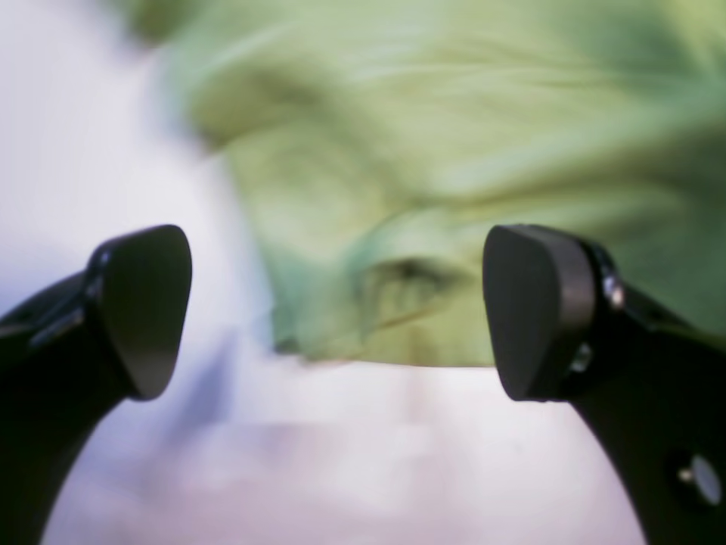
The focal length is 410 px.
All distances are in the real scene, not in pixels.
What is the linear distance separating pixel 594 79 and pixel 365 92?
0.400 ft

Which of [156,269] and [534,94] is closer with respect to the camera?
[156,269]

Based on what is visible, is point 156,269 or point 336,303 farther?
point 336,303

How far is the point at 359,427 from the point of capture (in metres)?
0.203

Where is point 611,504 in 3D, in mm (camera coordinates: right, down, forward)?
(126, 118, 212)

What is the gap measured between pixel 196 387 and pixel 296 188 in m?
0.112

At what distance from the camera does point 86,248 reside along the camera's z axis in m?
0.205

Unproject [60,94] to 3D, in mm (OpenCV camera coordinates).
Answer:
(-162, -95, 212)

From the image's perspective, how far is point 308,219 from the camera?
0.686ft

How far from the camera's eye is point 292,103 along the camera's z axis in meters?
0.216

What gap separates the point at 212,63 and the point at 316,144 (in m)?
0.071

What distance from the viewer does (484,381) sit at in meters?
0.209

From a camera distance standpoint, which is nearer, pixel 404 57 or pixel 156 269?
pixel 156 269

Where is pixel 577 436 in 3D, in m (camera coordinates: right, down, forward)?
(0.109, 0.083, 0.212)

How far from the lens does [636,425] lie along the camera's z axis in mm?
66

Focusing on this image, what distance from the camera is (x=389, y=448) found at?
0.203 m

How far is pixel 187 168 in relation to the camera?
0.687 ft

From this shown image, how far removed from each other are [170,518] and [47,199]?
0.174 metres

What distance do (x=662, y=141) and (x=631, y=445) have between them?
213 mm

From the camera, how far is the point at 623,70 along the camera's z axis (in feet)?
0.740

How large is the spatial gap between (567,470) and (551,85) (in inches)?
7.85
